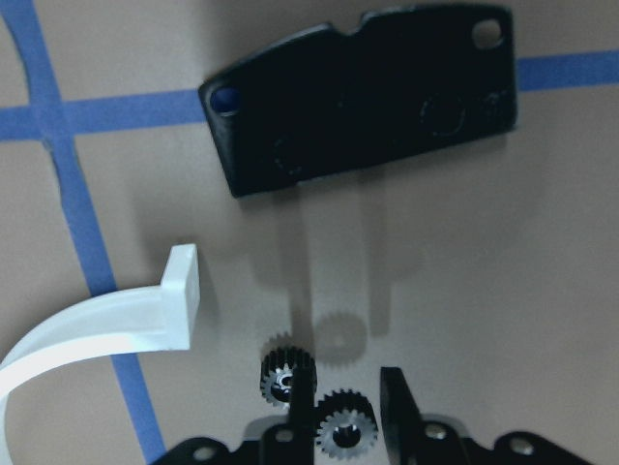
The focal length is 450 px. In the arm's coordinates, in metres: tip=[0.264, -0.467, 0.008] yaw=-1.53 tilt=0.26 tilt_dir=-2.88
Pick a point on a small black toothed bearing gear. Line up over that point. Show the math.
Small black toothed bearing gear: pixel (282, 360)
Going straight down, the gripper lands at: (340, 361)
Offset right in the image ~ -0.023 m
Offset up in the image ~ 0.006 m
Image right, in the arm's axes = (cos(yaw), sin(yaw)) = (cos(-1.53), sin(-1.53)) = (0.041, -0.999)
Image up, in the arm's axes = (-sin(yaw), cos(yaw)) = (0.999, 0.041)
Move = offset right * image right + offset up * image up = -0.023 * (0.041, -0.999) + 0.006 * (0.999, 0.041) = (0.005, 0.023) m
New position = tip + move = (0.264, -0.467) + (0.005, 0.023) = (0.269, -0.444) m
Length of the move = sqrt(0.005**2 + 0.023**2) = 0.024 m
Lined up before the move (within 0.02 m)? 0.024 >= 0.02, so no
